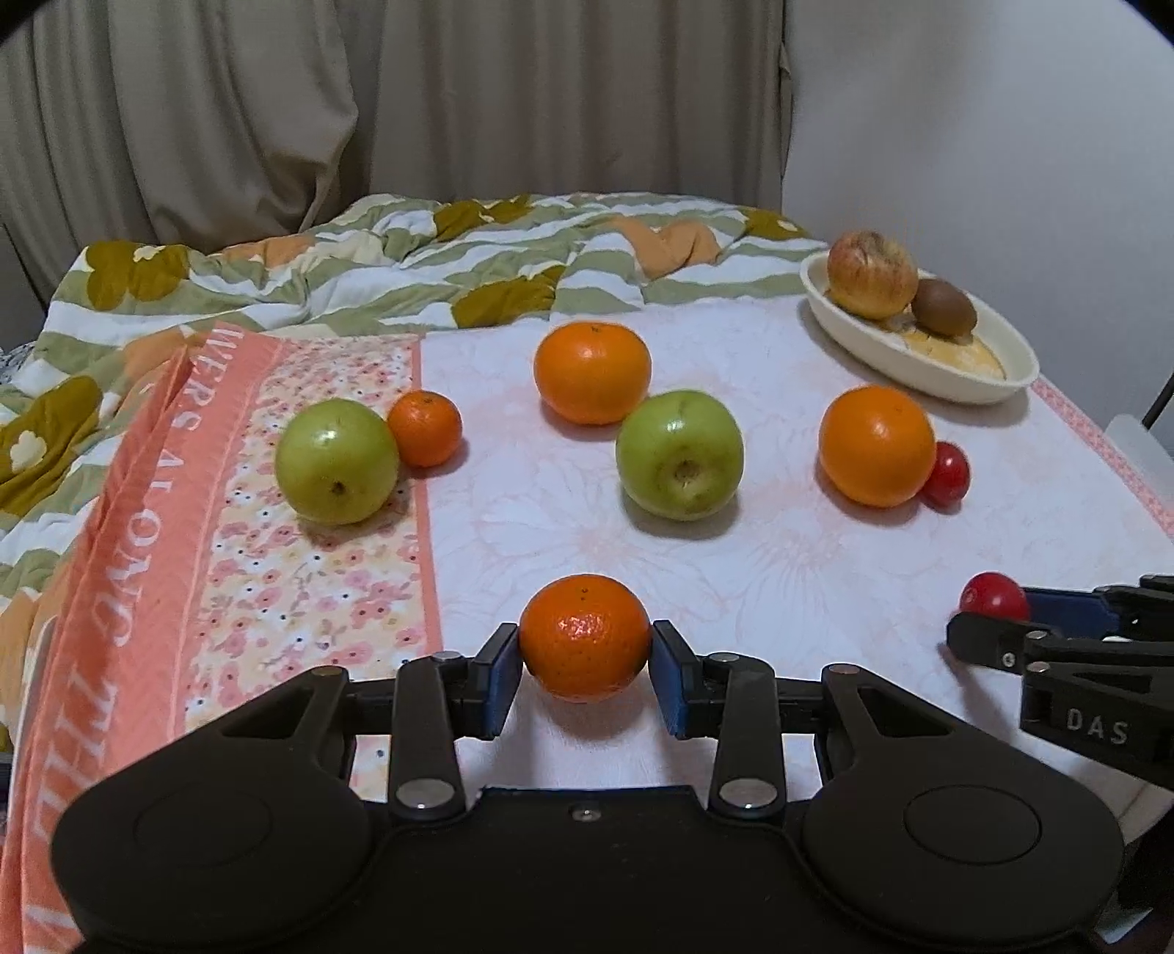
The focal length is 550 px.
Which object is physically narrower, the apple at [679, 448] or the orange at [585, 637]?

The orange.

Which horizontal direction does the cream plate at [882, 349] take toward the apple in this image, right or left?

Left.

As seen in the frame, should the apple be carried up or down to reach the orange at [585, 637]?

Down.

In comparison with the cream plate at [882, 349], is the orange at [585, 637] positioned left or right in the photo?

Left.

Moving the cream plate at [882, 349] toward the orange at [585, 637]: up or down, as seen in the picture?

Down.

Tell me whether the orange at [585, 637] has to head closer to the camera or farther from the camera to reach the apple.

Farther.

